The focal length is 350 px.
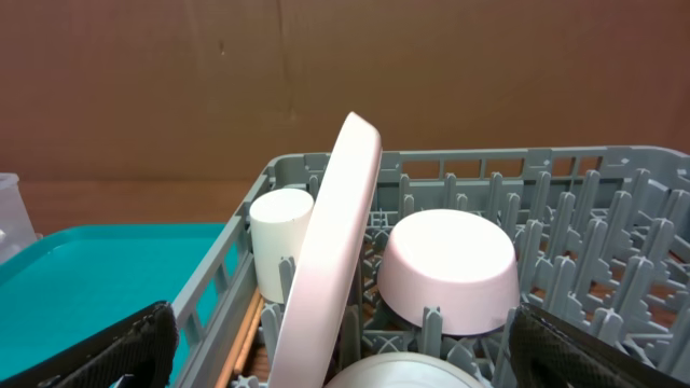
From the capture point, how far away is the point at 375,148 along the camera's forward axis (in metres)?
0.177

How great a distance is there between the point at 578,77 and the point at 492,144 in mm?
155

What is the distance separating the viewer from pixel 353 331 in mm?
224

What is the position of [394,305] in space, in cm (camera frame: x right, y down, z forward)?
(4.1, 8.9, 27.4)

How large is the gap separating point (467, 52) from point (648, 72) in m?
0.268

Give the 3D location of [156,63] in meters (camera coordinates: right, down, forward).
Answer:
(-0.309, -0.216, 0.579)

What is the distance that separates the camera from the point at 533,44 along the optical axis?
1.681 feet

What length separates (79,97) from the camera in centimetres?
62.2

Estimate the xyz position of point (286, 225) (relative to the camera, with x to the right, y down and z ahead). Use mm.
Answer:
(-46, 27, 287)

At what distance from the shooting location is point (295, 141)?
0.617 m

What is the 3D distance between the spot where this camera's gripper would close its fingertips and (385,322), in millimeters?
231

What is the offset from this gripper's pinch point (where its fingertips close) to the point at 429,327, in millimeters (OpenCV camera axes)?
(54, 48, 120)

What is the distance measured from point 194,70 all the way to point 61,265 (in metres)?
0.344

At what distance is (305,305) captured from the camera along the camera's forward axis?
136 mm

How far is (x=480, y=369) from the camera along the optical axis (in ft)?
0.874

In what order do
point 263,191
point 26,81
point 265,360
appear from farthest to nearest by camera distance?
1. point 26,81
2. point 263,191
3. point 265,360

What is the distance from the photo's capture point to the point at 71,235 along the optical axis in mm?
479

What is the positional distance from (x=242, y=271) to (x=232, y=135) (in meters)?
0.371

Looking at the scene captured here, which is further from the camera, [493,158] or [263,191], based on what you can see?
[493,158]

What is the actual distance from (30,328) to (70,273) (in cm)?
8.7

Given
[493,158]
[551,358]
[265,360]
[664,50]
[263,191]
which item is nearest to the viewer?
[551,358]

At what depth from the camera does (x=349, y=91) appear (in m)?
0.568

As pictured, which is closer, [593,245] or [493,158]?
[593,245]

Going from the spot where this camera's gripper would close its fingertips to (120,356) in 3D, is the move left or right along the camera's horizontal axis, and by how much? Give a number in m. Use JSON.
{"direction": "left", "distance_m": 0.046}

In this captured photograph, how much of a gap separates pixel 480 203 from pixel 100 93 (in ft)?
2.152

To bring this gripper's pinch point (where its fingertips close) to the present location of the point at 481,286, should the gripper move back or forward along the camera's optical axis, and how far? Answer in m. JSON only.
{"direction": "forward", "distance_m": 0.147}

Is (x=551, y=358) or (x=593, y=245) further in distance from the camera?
(x=593, y=245)
